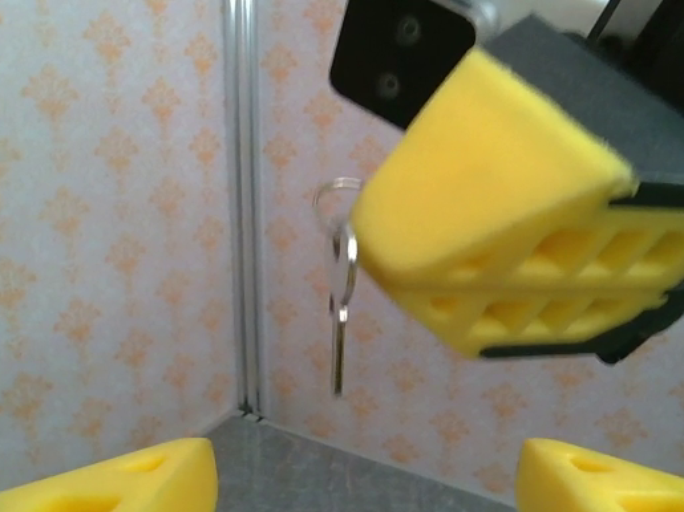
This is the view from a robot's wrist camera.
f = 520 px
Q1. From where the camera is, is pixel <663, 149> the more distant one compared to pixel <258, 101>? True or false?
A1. false

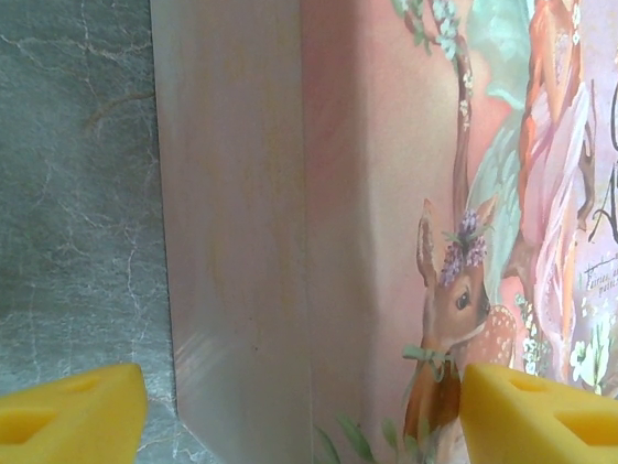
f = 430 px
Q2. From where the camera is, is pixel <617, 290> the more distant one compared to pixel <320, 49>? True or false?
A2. true

